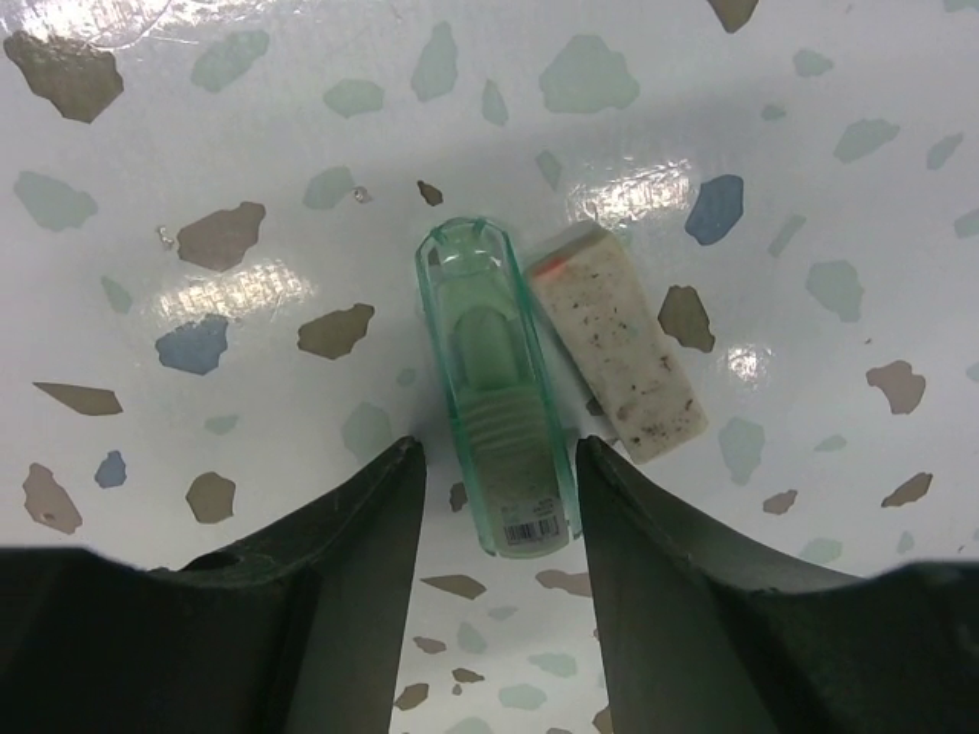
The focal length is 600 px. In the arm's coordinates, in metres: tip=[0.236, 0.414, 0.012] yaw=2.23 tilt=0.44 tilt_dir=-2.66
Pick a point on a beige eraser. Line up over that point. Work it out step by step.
Beige eraser: at (586, 286)
Where the gripper would land: (495, 448)
Gap right in the image ≈ 0.019 m
Gap up in the image ≈ 0.044 m
Image right, in the arm's axes = (cos(yaw), sin(yaw)) = (cos(2.23), sin(2.23)) = (-0.612, 0.790)
Image up, in the arm's axes = (-sin(yaw), cos(yaw)) = (-0.790, -0.612)
Move = gap right * image right + gap up * image up = 0.019 * (-0.612, 0.790) + 0.044 * (-0.790, -0.612) = (-0.046, -0.012) m
Goal = tip + move = (0.236, 0.414) + (-0.046, -0.012) = (0.190, 0.402) m
Distance to move = sqrt((-0.046)^2 + (-0.012)^2) = 0.048 m
Lined up before the move (within 0.02 m)? 0.048 >= 0.02, so no
